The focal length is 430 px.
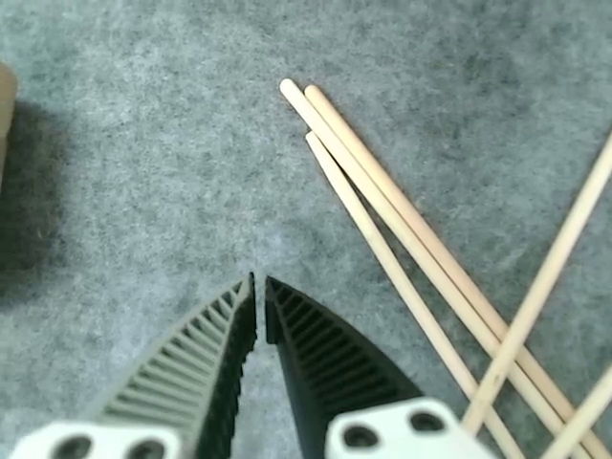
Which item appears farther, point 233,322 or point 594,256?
point 594,256

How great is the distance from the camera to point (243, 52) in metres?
0.161

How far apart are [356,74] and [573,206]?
0.088 meters

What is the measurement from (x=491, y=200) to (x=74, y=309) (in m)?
0.158

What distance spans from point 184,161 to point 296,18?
6.8 centimetres

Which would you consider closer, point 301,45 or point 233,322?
point 233,322

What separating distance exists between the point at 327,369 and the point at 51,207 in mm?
132

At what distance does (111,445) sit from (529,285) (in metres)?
0.138

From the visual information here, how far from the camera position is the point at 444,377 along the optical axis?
0.503ft

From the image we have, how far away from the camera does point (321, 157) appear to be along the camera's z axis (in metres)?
0.156

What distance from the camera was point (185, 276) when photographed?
160mm

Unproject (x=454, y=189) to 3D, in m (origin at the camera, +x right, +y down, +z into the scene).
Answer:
(0.053, -0.015, 0.154)

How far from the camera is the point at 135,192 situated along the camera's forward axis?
162 mm

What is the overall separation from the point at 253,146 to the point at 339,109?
0.035m

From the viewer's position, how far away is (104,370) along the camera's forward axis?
6.35 inches

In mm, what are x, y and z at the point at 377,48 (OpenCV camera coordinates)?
(26, -67, 158)

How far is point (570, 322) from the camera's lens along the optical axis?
5.84 inches

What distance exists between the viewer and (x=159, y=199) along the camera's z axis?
0.162 meters

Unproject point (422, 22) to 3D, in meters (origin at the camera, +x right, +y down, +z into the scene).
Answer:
(0.042, -0.076, 0.157)

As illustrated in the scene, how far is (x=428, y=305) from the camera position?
15.4 cm

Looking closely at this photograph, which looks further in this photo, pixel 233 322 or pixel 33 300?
pixel 33 300
